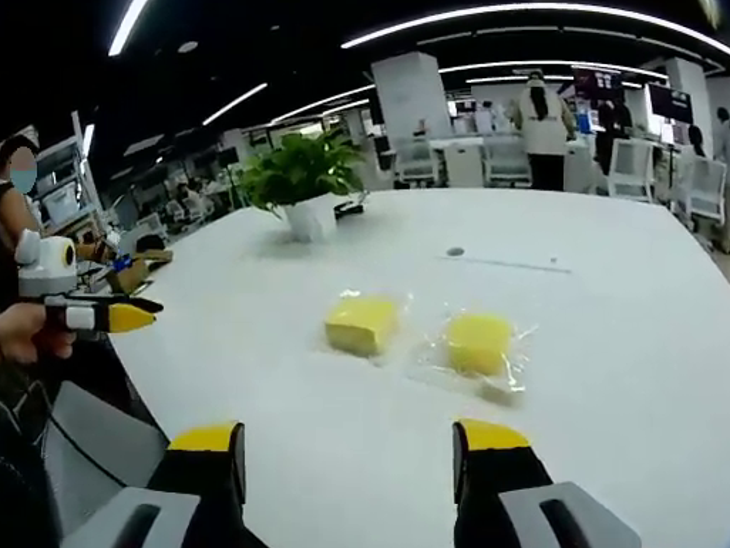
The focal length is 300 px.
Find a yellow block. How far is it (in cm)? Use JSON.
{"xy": [360, 326], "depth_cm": 40.3}
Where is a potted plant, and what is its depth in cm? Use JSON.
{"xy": [286, 178], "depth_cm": 77.9}
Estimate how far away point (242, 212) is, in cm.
184.4
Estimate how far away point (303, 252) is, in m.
0.84
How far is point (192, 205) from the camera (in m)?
4.96
